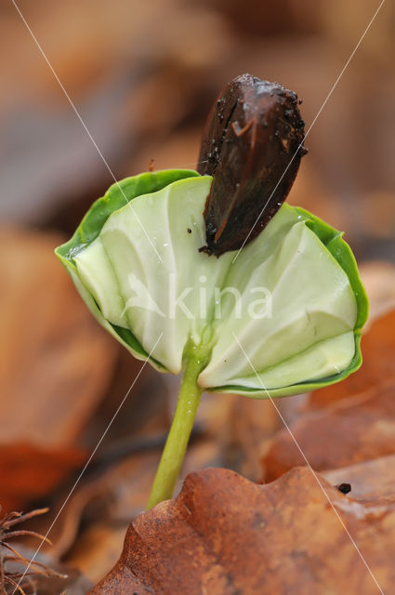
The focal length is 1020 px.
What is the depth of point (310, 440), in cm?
11.4
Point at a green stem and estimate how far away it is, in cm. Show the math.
Position in the image: (178, 428)
Opposite edges: (151, 508), (201, 348)
Size in the image = √((201 − 151)² + (508 − 348)²) = 168 px
Real size ≈ 1.6 cm
Depth = focal length × real size ÷ size in the image = 1020 × 1.6 ÷ 168 = 9.7 cm
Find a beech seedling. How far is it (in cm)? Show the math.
Position in the image: (223, 268)
Opposite edges: (171, 495), (230, 82)
Size in the image = √((230 − 171)² + (495 − 82)²) = 417 px
Real size ≈ 3.9 cm
Depth = focal length × real size ÷ size in the image = 1020 × 3.9 ÷ 417 = 9.5 cm
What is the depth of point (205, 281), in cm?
9.7
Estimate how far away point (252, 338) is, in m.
0.095
